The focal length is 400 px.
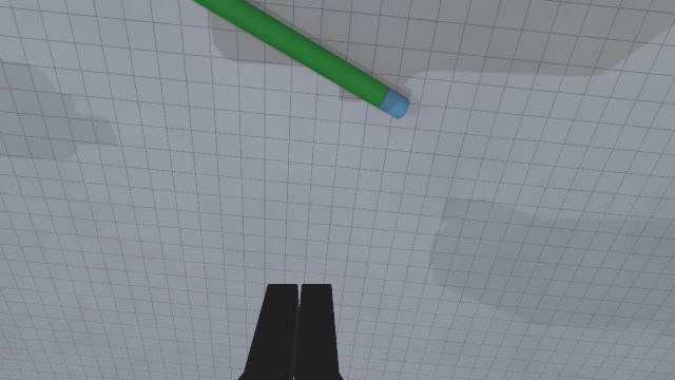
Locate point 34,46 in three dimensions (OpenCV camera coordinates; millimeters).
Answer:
(-142, -67, 187)

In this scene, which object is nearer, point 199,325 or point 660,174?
point 660,174

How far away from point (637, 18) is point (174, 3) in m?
0.202

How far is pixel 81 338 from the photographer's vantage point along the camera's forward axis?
0.289m

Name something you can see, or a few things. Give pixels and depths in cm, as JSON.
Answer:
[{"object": "pen", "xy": [309, 54], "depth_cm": 17.4}]

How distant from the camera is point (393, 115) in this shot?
0.188 m

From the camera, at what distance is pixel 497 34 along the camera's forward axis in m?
0.178

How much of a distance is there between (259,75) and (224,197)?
0.074m

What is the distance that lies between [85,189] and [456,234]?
0.699ft

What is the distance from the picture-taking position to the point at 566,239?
23.1 centimetres

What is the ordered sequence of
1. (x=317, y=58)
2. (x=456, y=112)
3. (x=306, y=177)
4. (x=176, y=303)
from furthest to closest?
(x=176, y=303), (x=306, y=177), (x=456, y=112), (x=317, y=58)

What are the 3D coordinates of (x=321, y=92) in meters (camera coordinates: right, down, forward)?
(-0.008, -0.047, 0.194)

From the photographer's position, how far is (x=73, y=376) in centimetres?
31.2

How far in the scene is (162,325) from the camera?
280 mm

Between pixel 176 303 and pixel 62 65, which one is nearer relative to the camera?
pixel 62 65

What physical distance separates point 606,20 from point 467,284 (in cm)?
15.8

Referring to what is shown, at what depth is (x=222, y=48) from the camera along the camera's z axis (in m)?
0.185

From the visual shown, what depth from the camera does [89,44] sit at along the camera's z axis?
0.611 ft
